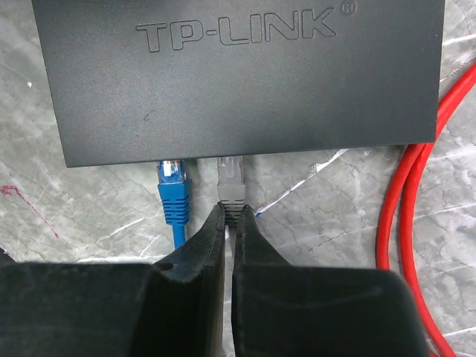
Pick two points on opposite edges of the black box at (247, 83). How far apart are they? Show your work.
Actual span ≈ 15.7 cm
Edge pixels: (50, 83), (438, 83)
Apparent span = 438 − 50 = 388 px
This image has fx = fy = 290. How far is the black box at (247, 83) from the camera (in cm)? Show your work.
Depth = focal length × actual span / apparent span = 290 × 15.7 / 388 = 11.7 cm
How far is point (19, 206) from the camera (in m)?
0.161
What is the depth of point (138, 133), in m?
0.122
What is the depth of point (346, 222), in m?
0.156
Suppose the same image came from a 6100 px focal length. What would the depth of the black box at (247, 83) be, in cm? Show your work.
Depth = focal length × actual span / apparent span = 6100 × 15.7 / 388 = 246.8 cm
